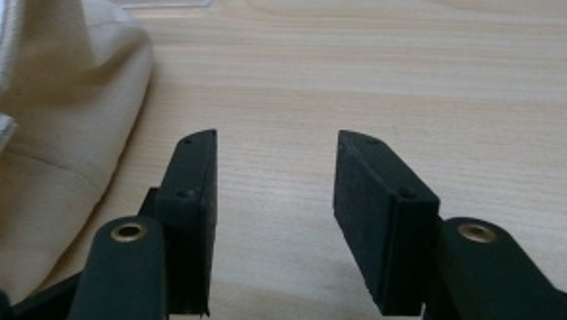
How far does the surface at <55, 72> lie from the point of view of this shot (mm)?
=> 126 mm
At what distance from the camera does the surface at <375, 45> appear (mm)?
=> 179 mm
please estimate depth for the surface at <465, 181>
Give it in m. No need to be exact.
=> 0.14 m
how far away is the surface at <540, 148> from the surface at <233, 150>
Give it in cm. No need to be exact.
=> 10 cm
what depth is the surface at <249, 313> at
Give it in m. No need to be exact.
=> 0.12 m
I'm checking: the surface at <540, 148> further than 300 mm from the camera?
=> nope
